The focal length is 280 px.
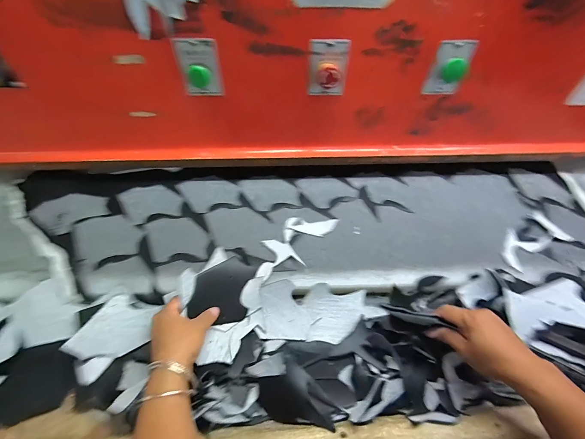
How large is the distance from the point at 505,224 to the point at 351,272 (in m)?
0.353

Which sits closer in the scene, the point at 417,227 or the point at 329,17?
the point at 329,17

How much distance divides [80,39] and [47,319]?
1.525 feet

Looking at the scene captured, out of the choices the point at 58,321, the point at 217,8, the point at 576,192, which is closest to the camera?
the point at 217,8

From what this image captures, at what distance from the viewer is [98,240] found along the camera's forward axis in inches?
21.05

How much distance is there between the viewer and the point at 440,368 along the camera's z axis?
42.7 centimetres

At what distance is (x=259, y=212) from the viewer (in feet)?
1.939

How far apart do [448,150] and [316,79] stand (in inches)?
14.03

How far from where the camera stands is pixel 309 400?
385 millimetres

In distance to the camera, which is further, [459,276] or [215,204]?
[215,204]

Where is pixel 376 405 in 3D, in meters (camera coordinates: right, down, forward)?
(0.111, 0.247, 0.377)

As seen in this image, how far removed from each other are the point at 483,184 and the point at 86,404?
833 mm

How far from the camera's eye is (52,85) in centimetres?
50.9

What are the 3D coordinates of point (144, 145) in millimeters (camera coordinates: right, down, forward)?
(-344, -173, 659)

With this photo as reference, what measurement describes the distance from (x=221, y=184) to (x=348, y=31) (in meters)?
0.373

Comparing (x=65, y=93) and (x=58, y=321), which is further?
(x=65, y=93)

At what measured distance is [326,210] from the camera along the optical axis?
1.947 ft

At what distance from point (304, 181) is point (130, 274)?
390 mm

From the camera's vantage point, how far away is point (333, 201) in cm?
61.1

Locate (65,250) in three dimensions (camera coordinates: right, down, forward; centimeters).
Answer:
(-41.4, 5.7, 51.8)

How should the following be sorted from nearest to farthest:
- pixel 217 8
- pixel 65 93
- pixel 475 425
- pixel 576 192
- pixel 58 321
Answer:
pixel 475 425 < pixel 217 8 < pixel 58 321 < pixel 65 93 < pixel 576 192

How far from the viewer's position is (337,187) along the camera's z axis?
2.091 feet

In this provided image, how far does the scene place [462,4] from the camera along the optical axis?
0.405 m
